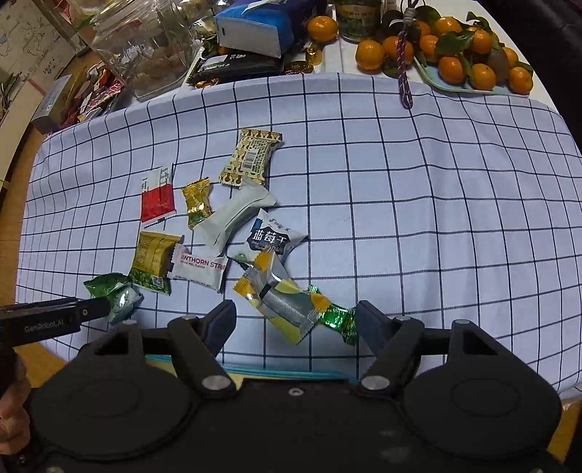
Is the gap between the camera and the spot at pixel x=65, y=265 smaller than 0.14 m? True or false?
false

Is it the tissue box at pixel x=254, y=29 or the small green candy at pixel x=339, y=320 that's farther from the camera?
tissue box

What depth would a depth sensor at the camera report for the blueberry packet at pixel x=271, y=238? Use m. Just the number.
0.22

